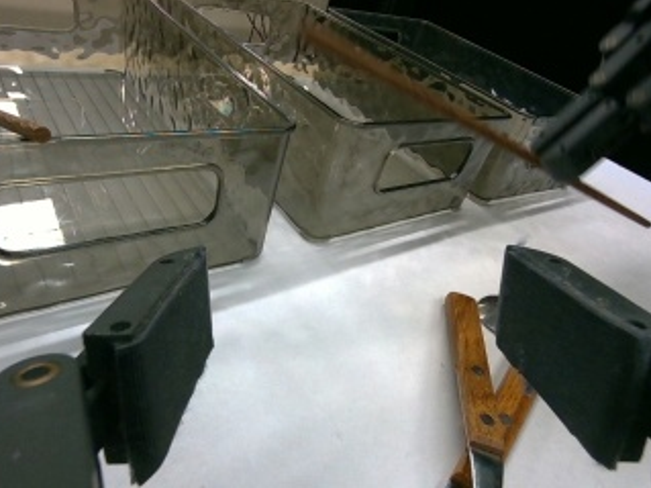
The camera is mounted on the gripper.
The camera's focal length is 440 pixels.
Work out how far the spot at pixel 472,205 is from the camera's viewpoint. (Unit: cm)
35.2 cm
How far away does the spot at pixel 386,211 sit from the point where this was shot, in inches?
11.0 in
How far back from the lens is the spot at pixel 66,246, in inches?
6.5 in
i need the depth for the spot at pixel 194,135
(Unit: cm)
16.4 cm
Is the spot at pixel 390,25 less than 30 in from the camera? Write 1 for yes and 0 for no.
1
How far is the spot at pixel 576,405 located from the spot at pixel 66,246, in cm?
16.8 cm
